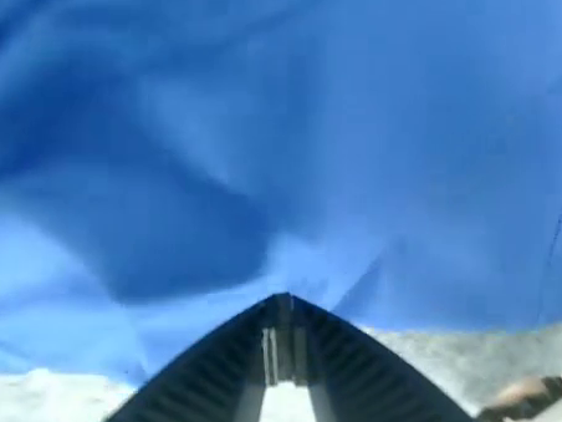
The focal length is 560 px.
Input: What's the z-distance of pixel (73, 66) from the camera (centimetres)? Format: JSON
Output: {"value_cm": 11.4}
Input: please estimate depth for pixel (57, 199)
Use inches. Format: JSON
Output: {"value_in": 4.8}
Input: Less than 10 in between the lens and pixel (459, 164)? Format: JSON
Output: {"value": true}
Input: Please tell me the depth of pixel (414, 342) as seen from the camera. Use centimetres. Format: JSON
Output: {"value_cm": 18.4}
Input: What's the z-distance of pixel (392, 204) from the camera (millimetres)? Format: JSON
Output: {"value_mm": 146}
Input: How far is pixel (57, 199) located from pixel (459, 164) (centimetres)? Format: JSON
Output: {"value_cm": 9.6}
